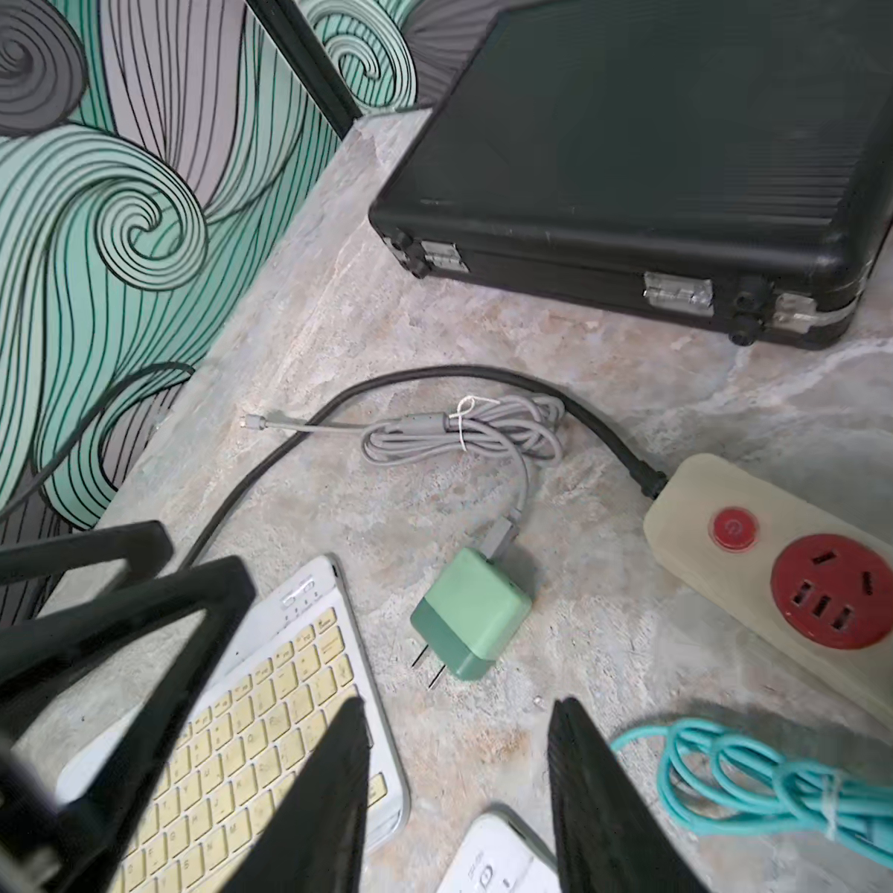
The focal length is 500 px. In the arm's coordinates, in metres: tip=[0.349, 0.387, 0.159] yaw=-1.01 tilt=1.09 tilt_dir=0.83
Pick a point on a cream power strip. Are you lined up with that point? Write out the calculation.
Cream power strip: at (822, 587)
Going straight down, the gripper lands at: (617, 759)
Gap right in the picture ≈ 0.085 m
Gap up in the picture ≈ 0.047 m
Picture right, in the arm's axes = (cos(yaw), sin(yaw)) = (cos(-1.01), sin(-1.01)) = (0.532, -0.847)
Picture up, in the arm's axes = (-sin(yaw), cos(yaw)) = (0.847, 0.532)
Move = gap right × picture right + gap up × picture up = 0.085 × (0.532, -0.847) + 0.047 × (0.847, 0.532) = (0.085, -0.047) m
Target = tip + move = (0.349, 0.387) + (0.085, -0.047) = (0.434, 0.340) m
Length of the move = √(0.085² + (-0.047)²) = 0.097 m
Lined up (within 0.02 m)? 0.097 ≥ 0.02, so no
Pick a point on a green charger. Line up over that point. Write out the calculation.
Green charger: at (470, 612)
Going straight down, the gripper lands at: (617, 759)
Gap right in the picture ≈ -0.052 m
Gap up in the picture ≈ 0.055 m
Picture right, in the arm's axes = (cos(yaw), sin(yaw)) = (cos(-1.01), sin(-1.01)) = (0.532, -0.847)
Picture up, in the arm's axes = (-sin(yaw), cos(yaw)) = (0.847, 0.532)
Move = gap right × picture right + gap up × picture up = -0.052 × (0.532, -0.847) + 0.055 × (0.847, 0.532) = (0.019, 0.073) m
Target = tip + move = (0.349, 0.387) + (0.019, 0.073) = (0.368, 0.460) m
Length of the move = √(0.019² + 0.073²) = 0.075 m
Lined up already (within 0.02 m)? 0.075 ≥ 0.02, so no
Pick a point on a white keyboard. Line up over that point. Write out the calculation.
White keyboard: at (292, 667)
Going straight down, the gripper lands at: (617, 759)
Gap right in the picture ≈ -0.182 m
Gap up in the picture ≈ 0.045 m
Picture right, in the arm's axes = (cos(yaw), sin(yaw)) = (cos(-1.01), sin(-1.01)) = (0.532, -0.847)
Picture up, in the arm's axes = (-sin(yaw), cos(yaw)) = (0.847, 0.532)
Move = gap right × picture right + gap up × picture up = -0.182 × (0.532, -0.847) + 0.045 × (0.847, 0.532) = (-0.059, 0.178) m
Target = tip + move = (0.349, 0.387) + (-0.059, 0.178) = (0.290, 0.565) m
Length of the move = √((-0.059)² + 0.178²) = 0.188 m
Lined up already (within 0.02 m)? 0.188 ≥ 0.02, so no
